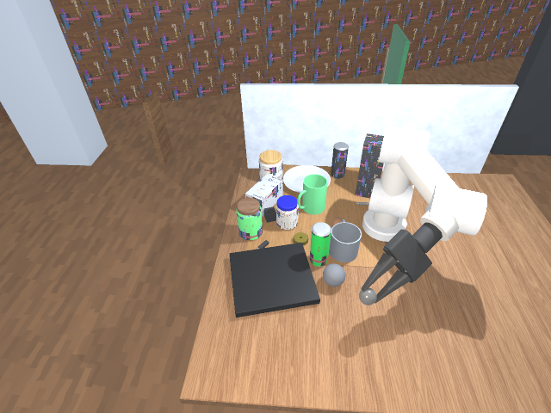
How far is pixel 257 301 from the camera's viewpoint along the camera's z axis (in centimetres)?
88.6

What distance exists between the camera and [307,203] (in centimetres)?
113.8

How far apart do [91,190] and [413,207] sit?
217.0 centimetres

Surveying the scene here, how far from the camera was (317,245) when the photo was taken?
0.933 metres

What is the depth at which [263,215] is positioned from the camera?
45.52 inches

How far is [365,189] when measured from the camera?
1.199 meters

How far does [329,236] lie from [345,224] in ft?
0.390

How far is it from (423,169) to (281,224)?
17.84 inches

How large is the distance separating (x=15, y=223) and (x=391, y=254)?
2377 millimetres

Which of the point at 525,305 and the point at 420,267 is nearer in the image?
the point at 420,267

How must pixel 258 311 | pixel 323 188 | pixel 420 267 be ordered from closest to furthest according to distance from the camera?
pixel 420 267
pixel 258 311
pixel 323 188

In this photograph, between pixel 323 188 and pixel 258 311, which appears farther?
pixel 323 188

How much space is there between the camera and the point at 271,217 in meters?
1.125

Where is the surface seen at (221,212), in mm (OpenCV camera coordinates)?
(-348, 36, 2220)

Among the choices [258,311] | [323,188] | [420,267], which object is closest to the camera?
[420,267]

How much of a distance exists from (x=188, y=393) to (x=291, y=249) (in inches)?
17.90

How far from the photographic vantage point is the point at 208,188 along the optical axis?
241.4 centimetres

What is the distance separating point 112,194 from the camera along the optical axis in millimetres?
2382

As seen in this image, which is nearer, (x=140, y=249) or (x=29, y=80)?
(x=140, y=249)

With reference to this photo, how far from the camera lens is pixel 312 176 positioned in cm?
114.8

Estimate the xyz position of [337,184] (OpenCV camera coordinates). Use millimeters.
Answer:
(233, -82, 1281)

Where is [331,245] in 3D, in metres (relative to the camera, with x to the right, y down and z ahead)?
(0.162, 0.114, 1.000)

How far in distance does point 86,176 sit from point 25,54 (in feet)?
2.785
